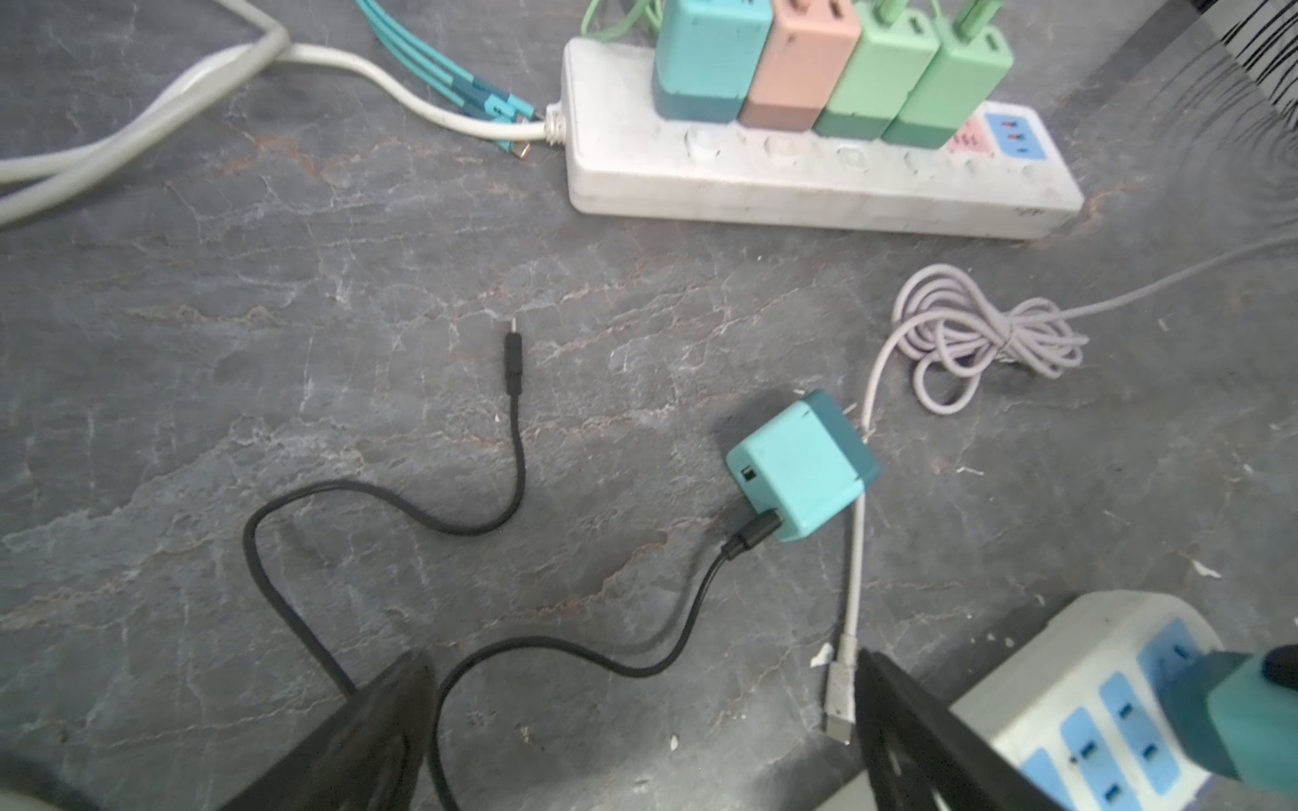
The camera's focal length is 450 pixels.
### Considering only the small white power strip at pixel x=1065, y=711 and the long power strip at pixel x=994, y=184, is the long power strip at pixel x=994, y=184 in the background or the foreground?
the background

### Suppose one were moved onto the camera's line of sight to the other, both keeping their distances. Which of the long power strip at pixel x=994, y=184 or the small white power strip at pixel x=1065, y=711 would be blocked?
the long power strip

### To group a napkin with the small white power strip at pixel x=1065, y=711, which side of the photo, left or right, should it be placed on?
right

